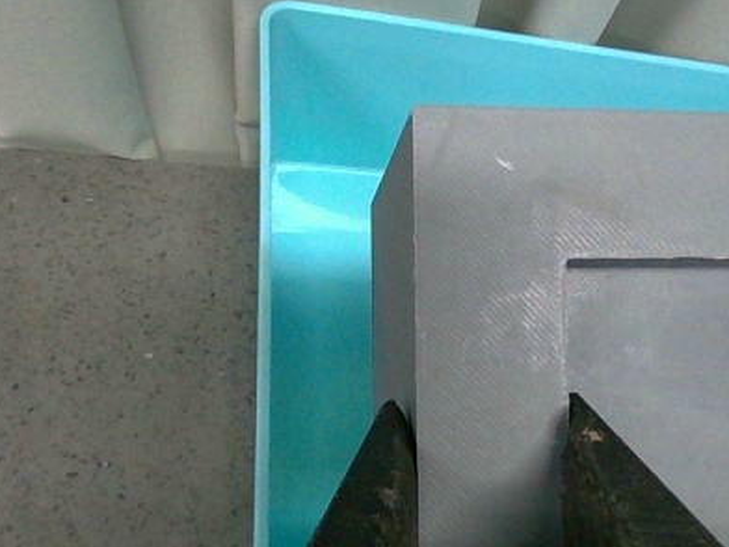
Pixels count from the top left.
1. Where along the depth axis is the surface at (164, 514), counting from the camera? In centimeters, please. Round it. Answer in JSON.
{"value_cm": 30}
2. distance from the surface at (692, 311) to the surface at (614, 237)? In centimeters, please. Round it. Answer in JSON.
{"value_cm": 2}
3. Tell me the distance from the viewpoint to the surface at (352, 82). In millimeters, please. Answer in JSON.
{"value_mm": 348}
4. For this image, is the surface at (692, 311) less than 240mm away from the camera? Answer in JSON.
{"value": true}
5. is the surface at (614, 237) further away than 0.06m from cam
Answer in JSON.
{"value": true}
